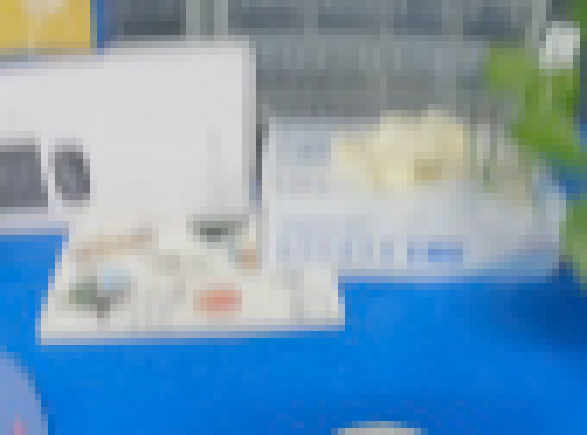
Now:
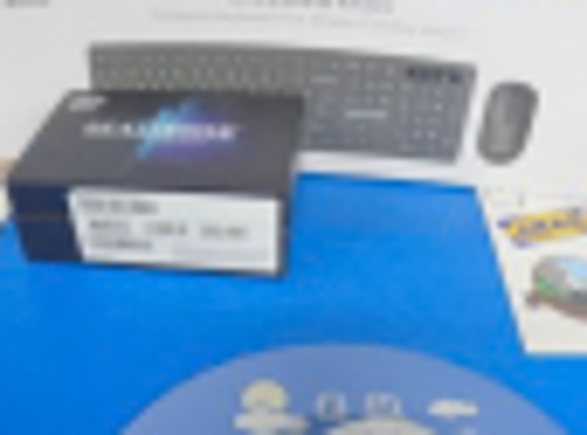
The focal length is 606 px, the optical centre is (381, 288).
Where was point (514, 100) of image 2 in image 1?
[72, 157]
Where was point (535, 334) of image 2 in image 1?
[51, 332]
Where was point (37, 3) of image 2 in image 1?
out of view
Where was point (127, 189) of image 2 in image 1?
out of view
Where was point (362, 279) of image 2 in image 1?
out of view
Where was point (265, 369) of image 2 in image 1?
out of view
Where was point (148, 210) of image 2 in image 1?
out of view
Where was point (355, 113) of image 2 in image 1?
out of view
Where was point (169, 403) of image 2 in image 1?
out of view
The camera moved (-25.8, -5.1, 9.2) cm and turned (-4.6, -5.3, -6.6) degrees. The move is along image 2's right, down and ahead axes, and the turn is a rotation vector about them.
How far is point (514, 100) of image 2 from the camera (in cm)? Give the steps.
Same point in image 1: (72, 157)
Lens distortion: too large to triangulate
Depth by eye ≈ 32.6 cm
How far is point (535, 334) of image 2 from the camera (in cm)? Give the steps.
Same point in image 1: (51, 332)
Lens distortion: too large to triangulate
Depth by eye ≈ 28.6 cm
